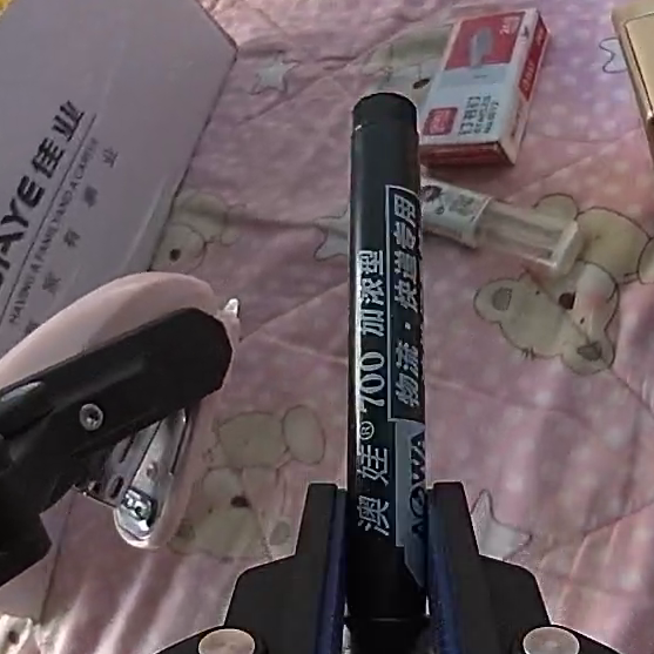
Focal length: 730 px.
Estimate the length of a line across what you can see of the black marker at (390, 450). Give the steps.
True size ≈ 1.3 cm
Endpoints: (348, 450), (424, 450)
Size in the image = 424 − 348 = 76 px
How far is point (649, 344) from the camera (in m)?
0.197
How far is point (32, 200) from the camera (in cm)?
25.7
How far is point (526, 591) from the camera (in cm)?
9.2
